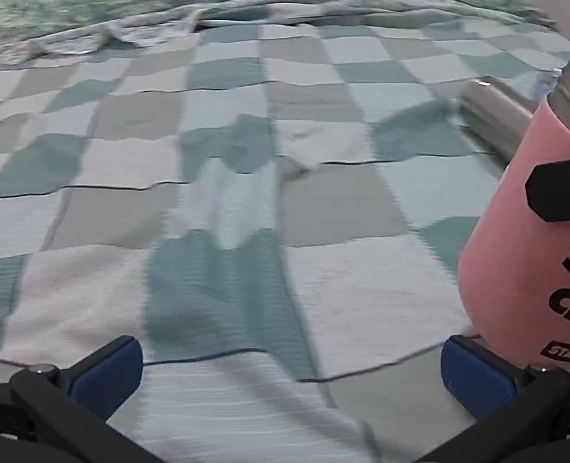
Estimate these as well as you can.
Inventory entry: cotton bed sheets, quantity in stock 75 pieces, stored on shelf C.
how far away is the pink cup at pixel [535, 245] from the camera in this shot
About 5.7 inches.
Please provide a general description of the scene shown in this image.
The image shows a rumpled surface covered with checked fabric, viewed from just behind two gripper fingers at the lower edge. A pink container with black details stands partly in view on the right, and a shiny metallic object lies behind it. Another patterned fabric is visible along the far edge.
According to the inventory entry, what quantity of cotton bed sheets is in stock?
The quantity in stock is 75 pieces.
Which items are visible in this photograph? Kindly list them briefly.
Checked fabric, pink container, metallic object, patterned fabric, gripper fingers.
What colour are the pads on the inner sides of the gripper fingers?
The pads are dark blue.
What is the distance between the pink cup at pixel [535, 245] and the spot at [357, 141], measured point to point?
About 11.4 inches.
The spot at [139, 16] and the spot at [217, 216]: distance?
About 25.4 inches.
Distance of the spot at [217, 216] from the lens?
About 12.3 inches.
